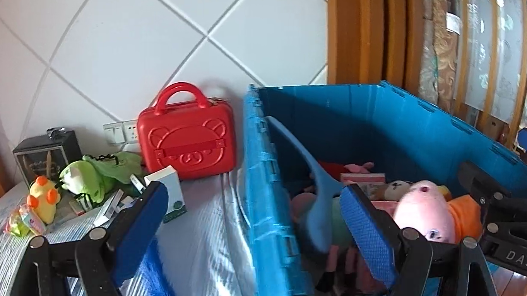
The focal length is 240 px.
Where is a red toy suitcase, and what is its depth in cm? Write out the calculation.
Position in the image: (191, 135)
Endpoints: (180, 82), (191, 178)
Apparent span = sqrt((191 - 180)^2 + (178 - 82)^2) = 97 px
Actual span ≈ 29.0 cm
Distance = focal length * actual span / apparent span = 240 * 29.0 / 97 = 71.8 cm
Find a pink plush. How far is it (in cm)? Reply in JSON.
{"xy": [423, 211], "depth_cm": 14.9}
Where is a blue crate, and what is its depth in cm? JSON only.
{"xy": [346, 123], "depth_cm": 64.4}
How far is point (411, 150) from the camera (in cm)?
46.2
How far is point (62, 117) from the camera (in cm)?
66.4
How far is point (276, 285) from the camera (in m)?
0.121
